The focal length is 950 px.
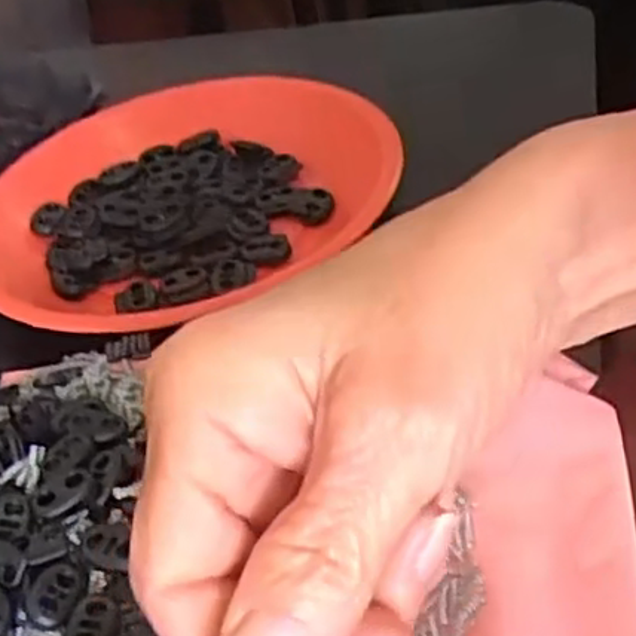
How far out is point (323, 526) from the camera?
167 mm

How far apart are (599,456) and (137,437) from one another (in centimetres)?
15.5

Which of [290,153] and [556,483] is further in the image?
[290,153]

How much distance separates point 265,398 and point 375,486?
0.027 m

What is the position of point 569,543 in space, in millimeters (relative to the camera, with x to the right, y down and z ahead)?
(74, 66, 273)

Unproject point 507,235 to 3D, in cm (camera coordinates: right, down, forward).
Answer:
(3.9, -1.6, 19.6)

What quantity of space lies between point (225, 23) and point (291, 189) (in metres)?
0.294

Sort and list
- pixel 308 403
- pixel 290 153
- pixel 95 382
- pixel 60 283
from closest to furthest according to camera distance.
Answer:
pixel 308 403 < pixel 95 382 < pixel 60 283 < pixel 290 153

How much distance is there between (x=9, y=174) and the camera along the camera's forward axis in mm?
467

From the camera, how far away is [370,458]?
0.168 meters

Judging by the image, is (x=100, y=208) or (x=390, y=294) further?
(x=100, y=208)

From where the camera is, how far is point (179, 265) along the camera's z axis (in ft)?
1.368

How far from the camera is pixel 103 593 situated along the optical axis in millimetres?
282

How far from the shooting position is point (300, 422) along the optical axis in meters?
0.181

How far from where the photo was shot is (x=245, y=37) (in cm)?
60.2

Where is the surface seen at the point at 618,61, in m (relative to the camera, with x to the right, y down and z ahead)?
(0.267, -0.225, 0.872)

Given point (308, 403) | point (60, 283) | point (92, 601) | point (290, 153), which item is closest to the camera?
point (308, 403)

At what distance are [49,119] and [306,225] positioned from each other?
179 mm

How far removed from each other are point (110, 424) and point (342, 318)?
0.169 metres

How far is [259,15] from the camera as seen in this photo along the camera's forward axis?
2.295 feet

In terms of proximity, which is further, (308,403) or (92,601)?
(92,601)

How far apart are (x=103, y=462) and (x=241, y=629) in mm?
154

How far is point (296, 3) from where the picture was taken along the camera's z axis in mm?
700
